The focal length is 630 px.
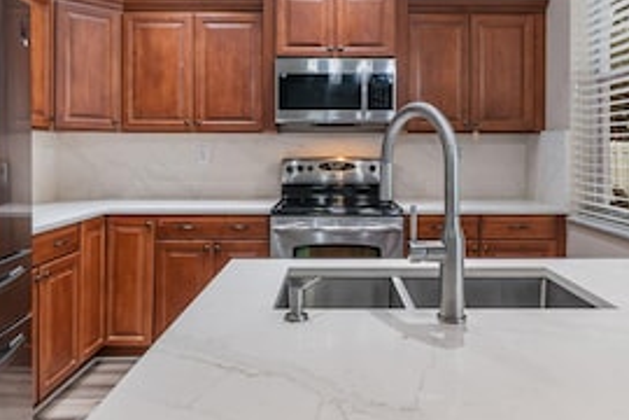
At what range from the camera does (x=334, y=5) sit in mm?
3729

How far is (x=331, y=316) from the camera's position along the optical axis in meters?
1.17

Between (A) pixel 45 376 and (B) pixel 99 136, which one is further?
(B) pixel 99 136

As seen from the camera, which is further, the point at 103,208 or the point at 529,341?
the point at 103,208

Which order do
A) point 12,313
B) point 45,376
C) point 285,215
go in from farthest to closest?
1. point 285,215
2. point 45,376
3. point 12,313

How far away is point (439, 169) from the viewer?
13.7 ft

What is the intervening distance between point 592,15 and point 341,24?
1.43m

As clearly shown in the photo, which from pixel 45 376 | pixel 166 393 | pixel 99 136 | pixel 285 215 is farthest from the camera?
pixel 99 136

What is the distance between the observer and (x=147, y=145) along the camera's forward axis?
14.1ft

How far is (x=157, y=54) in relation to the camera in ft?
12.9

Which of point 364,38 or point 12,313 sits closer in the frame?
point 12,313

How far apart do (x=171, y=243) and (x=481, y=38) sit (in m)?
2.25

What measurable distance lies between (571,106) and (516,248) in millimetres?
886

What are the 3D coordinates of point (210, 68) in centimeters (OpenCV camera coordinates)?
(-64, -89, 394)

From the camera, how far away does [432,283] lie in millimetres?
1597

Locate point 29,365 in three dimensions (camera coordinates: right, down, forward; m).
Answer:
(-0.99, 0.53, 2.34)

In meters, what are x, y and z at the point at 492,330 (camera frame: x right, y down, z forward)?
(0.30, 0.20, 1.05)

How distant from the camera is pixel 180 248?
3.67 metres

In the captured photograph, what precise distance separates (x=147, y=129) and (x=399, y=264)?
108 inches

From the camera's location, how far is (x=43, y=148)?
4.10 meters

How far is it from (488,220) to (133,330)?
210 cm

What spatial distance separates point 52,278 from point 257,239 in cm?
110

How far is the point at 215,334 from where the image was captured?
1.06 m
